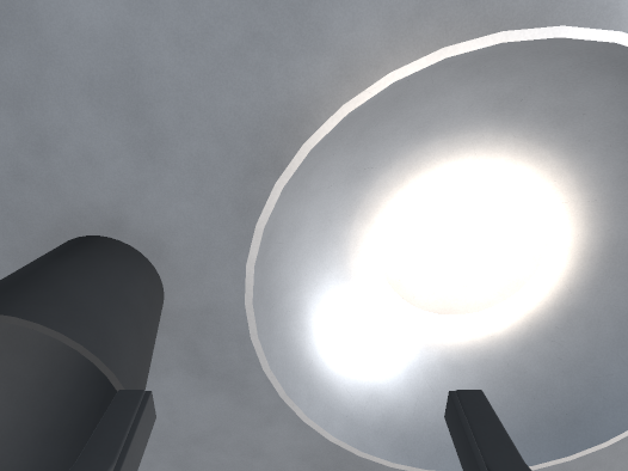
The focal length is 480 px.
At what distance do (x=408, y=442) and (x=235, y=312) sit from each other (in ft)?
0.348

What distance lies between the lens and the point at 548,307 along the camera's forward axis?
23.7cm

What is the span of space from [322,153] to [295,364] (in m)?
0.095

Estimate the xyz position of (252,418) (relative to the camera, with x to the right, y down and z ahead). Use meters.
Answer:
(-0.036, 0.108, 0.281)

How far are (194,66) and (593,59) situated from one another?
0.143 metres

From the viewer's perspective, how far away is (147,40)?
0.191m

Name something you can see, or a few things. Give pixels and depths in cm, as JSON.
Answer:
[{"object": "cup", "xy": [30, 378], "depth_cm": 21.5}, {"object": "bowl", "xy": [484, 250], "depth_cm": 22.7}]

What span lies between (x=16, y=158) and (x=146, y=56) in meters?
0.077

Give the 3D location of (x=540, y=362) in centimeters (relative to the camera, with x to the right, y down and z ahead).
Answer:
(11.1, 6.3, 23.8)

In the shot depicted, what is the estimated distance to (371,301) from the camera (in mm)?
238

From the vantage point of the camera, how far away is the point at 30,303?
15.9 centimetres

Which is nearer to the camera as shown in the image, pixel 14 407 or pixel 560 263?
pixel 14 407

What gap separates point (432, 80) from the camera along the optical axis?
0.550 feet

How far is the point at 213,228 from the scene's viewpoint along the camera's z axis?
8.94 inches

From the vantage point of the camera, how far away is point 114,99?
201mm

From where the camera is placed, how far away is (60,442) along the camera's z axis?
7.86 inches
